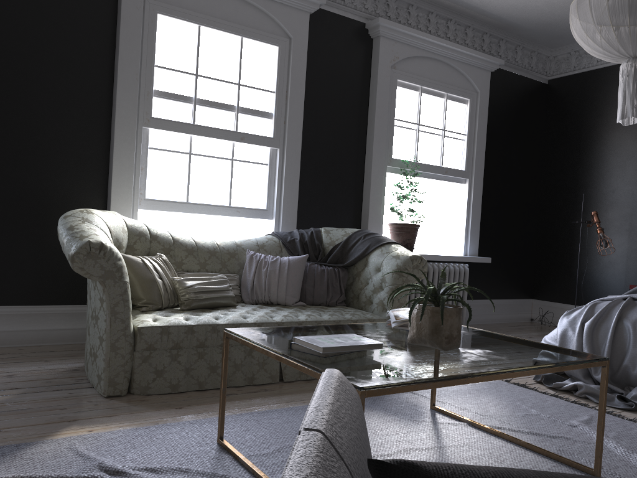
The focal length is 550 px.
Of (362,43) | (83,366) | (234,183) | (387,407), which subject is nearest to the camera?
(387,407)

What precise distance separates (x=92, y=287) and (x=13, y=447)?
1.25 meters

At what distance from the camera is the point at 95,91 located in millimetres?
4695

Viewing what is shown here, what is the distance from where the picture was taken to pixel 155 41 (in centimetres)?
485

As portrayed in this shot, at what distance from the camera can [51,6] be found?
4479 millimetres

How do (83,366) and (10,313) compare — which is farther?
(10,313)

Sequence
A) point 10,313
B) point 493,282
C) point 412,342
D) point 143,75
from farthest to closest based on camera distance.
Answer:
point 493,282, point 143,75, point 10,313, point 412,342

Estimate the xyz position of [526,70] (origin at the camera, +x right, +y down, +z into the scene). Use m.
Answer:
(2.90, -2.50, 7.70)

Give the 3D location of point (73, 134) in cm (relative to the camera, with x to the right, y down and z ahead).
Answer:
(-205, -97, 462)

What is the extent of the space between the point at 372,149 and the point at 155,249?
2.87m

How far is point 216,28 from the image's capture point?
5138 mm

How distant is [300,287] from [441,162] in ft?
10.1

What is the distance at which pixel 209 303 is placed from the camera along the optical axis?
4075 millimetres

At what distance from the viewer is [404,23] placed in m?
6.45

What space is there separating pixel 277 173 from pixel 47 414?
3.28 meters

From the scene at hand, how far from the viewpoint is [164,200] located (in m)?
5.02

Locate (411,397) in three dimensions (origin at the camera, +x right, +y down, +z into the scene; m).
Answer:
(0.62, 0.98, 3.69)

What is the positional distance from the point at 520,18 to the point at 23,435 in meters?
6.89

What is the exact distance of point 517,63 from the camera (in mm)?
7570

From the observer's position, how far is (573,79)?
25.2 feet

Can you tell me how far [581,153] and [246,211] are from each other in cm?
487

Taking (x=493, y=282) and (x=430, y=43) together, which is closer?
(x=430, y=43)

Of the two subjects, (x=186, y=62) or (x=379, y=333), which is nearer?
(x=379, y=333)
